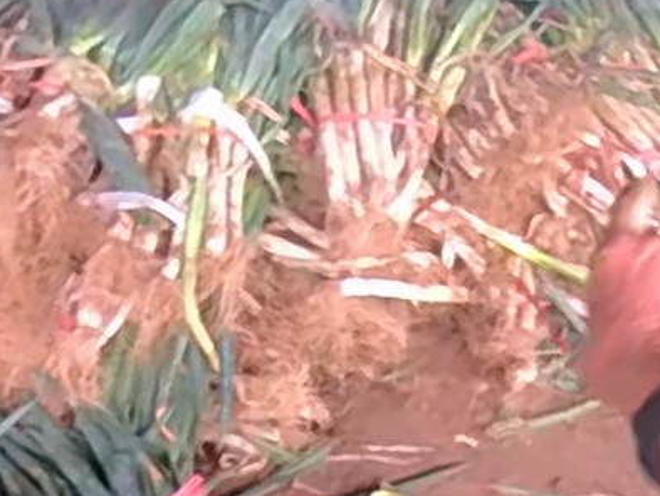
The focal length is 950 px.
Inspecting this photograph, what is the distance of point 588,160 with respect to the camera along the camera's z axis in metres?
1.63

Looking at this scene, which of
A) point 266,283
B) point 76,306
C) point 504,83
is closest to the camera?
point 76,306

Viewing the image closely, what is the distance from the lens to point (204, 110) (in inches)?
58.47

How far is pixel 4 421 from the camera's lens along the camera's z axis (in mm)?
1333

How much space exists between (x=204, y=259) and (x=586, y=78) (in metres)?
0.87

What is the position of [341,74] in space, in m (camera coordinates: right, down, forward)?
(0.023, -0.274, 1.573)

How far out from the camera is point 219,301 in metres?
1.30

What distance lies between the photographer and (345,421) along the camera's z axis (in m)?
1.64

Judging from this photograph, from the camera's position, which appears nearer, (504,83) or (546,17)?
(504,83)

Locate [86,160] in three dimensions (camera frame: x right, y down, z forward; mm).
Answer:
(-349, -123, 1472)

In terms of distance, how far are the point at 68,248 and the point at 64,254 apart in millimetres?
10

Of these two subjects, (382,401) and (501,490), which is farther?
(382,401)

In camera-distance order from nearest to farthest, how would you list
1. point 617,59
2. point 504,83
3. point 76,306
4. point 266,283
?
point 76,306
point 266,283
point 504,83
point 617,59

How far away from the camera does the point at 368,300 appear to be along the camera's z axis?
1.46m

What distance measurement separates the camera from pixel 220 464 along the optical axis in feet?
4.85

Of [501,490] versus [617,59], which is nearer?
[501,490]

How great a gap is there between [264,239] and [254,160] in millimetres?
131

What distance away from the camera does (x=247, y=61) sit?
1.55 meters

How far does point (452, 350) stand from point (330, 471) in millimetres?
305

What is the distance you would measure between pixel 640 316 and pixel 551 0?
5.153 feet

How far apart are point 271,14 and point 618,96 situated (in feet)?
2.15

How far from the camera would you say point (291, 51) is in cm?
158.6

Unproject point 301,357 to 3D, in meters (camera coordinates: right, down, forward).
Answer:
(-0.041, 0.161, 1.404)
